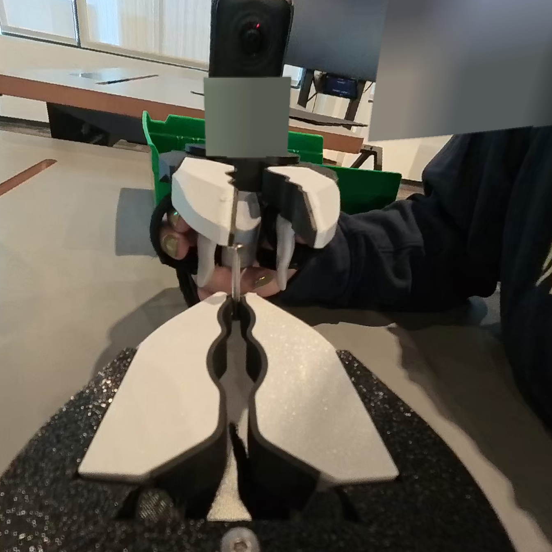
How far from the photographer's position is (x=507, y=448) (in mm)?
223

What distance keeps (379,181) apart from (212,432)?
0.390m

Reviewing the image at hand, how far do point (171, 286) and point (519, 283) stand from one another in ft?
0.929

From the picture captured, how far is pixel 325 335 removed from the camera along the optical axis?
288 mm

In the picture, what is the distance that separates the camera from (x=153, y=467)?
0.188 feet

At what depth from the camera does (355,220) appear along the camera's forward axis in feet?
1.104

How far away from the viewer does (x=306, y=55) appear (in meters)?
2.555

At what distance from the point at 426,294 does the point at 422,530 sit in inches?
12.71

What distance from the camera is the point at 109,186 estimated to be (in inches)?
19.41

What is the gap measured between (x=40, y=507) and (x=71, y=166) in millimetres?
621

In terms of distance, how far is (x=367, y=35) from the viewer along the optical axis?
257.8 centimetres

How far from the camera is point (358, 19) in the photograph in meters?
2.527

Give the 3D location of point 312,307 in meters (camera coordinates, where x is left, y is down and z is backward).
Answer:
(-0.032, 0.035, -0.324)

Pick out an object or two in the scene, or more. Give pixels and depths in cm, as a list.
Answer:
- dark sleeve [439, 250]: 34.4 cm
- green bin [354, 190]: 40.8 cm

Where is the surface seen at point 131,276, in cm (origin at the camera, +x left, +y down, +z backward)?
(14.0, 0.3, -30.0)
